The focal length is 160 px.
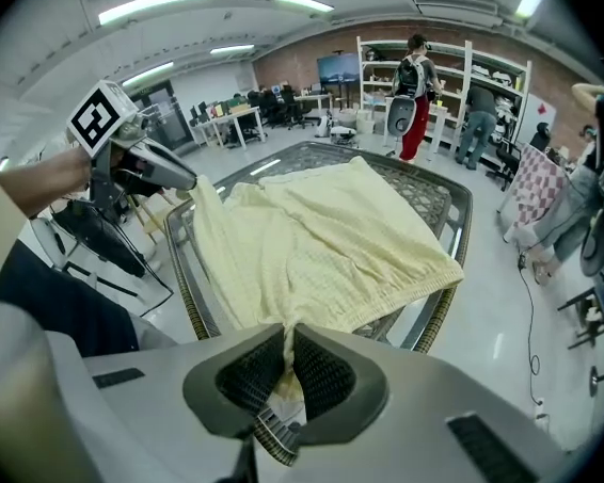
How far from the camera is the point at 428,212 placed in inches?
11.35

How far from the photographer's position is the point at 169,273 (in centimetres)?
113.9

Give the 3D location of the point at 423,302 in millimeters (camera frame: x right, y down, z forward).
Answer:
(161, 79, 181)

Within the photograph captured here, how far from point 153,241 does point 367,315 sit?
2.173 metres

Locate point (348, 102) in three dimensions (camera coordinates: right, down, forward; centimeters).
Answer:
(117.6, -335.8, 319.1)

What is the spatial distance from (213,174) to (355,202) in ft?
9.230

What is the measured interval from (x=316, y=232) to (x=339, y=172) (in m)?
0.226

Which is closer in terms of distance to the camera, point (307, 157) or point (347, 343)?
point (347, 343)

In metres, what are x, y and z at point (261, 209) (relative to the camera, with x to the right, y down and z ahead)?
(-0.076, -0.062, 0.300)

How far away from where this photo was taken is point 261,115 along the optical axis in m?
3.961

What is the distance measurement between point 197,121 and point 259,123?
7.758ft

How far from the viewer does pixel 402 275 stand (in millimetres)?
171

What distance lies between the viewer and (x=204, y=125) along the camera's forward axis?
3.135 metres

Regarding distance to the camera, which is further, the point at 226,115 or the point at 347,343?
the point at 226,115

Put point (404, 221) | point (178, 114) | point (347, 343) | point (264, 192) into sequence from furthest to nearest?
1. point (178, 114)
2. point (264, 192)
3. point (404, 221)
4. point (347, 343)

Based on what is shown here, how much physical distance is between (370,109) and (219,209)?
4.146 metres

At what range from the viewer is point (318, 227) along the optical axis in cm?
24.1

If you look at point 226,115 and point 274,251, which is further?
point 226,115

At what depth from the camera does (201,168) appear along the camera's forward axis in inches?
106.39

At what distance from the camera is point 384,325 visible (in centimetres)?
17.4

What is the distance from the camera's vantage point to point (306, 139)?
2.883m

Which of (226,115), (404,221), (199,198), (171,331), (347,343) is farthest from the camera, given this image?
(226,115)

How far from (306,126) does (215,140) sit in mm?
2559
